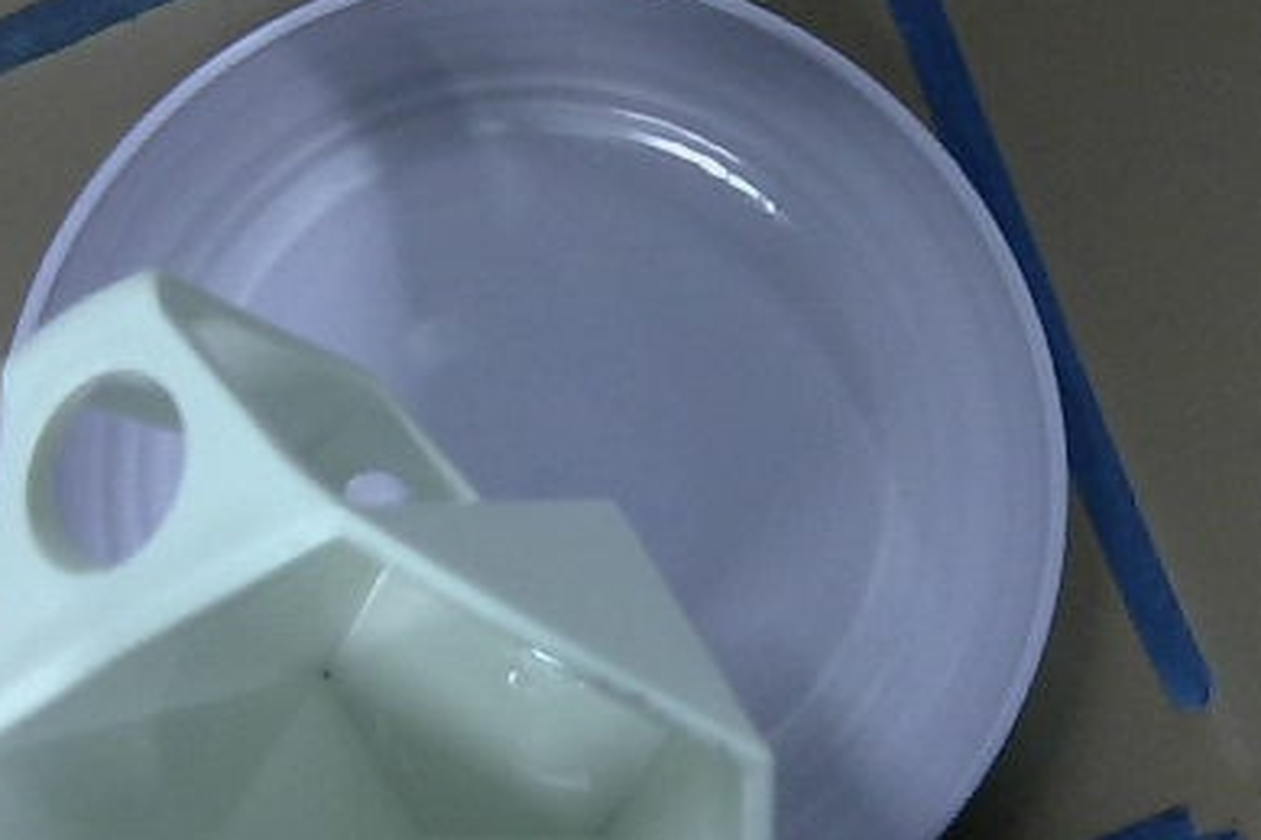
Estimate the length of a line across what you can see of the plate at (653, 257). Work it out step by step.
Real size ≈ 18.7 cm
Edge pixels: (227, 48), (1041, 638)
Size in the image = √((1041 − 227)² + (638 − 48)²) = 1005 px
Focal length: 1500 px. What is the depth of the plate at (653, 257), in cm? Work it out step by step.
Depth = focal length × real size / size in the image = 1500 × 18.7 / 1005 = 27.9 cm
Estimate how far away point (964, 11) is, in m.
0.299
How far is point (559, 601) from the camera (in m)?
0.181
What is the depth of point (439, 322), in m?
0.299
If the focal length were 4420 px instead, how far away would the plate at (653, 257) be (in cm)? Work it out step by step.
Depth = focal length × real size / size in the image = 4420 × 18.7 / 1005 = 82.2 cm
